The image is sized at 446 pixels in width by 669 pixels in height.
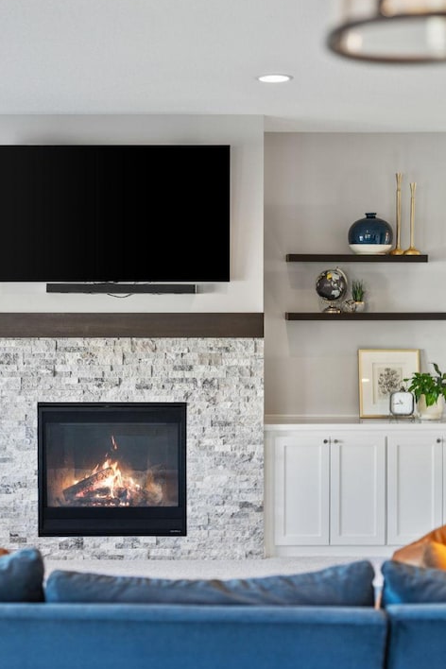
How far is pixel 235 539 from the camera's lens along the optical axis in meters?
5.73

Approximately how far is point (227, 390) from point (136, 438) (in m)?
0.61

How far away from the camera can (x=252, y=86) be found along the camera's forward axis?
4.96 metres

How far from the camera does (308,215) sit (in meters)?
6.25

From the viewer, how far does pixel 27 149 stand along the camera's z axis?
5627mm

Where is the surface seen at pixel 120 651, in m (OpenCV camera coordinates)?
(-0.23, 0.71, 2.20)

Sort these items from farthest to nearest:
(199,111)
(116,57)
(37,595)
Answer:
(199,111)
(116,57)
(37,595)

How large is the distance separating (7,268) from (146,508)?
163cm

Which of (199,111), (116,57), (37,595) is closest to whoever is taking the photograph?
(37,595)

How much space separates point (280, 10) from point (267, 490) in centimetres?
297

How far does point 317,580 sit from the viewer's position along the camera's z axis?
2380 millimetres

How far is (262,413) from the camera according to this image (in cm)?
570

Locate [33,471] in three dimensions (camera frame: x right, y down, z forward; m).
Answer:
(-1.10, 0.80, 5.68)

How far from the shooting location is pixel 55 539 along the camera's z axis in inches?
224

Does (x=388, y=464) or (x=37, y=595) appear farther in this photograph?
(x=388, y=464)

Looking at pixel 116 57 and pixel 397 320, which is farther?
pixel 397 320

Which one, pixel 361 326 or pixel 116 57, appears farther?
pixel 361 326

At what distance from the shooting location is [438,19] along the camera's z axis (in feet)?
3.73

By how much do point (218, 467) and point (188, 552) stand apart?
529 millimetres

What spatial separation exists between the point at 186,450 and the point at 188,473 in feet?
0.45

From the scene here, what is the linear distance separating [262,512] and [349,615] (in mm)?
3540

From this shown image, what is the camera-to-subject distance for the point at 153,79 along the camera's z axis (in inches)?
190

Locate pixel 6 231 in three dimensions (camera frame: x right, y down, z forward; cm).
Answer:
(-126, -60, 567)
